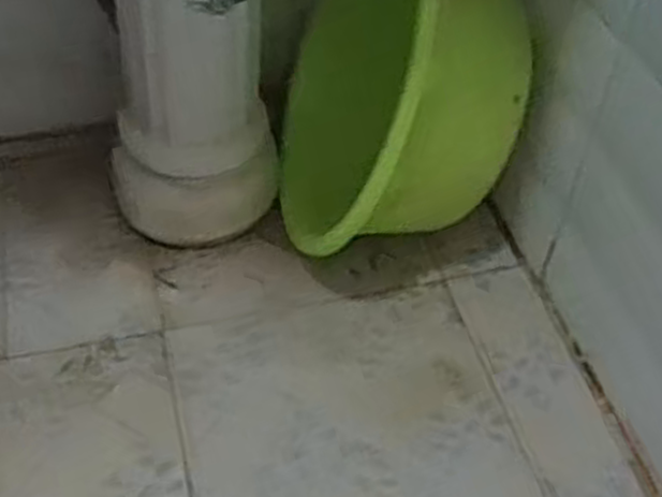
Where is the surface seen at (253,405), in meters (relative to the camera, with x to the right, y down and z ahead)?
(-0.075, 0.152, 0.818)

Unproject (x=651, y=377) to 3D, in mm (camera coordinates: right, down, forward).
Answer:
(280, 113, 745)

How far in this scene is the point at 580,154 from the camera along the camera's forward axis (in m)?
0.798

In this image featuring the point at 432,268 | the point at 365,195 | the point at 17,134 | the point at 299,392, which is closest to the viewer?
the point at 365,195

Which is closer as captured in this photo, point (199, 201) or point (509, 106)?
point (509, 106)

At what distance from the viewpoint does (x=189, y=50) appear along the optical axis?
762 millimetres

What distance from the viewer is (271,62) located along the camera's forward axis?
1.077 meters

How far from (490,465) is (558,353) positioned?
0.161 m

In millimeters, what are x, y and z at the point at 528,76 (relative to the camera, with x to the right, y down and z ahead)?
(186, -161, 807)

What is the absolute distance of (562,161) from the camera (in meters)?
0.828

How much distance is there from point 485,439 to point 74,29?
674 millimetres

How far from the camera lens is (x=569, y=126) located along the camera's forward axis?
80.5 cm

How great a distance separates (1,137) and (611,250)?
71.6 centimetres

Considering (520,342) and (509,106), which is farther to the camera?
(520,342)

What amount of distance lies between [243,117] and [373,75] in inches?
6.08

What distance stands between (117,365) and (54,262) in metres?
0.166

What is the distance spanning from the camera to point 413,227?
2.769ft

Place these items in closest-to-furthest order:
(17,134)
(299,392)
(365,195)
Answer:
(365,195) < (299,392) < (17,134)

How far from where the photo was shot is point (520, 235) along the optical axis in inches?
36.77

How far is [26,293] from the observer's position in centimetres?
88.1

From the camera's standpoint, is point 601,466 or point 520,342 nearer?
point 601,466

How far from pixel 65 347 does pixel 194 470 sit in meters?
0.195

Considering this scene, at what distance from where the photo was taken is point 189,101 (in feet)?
2.627
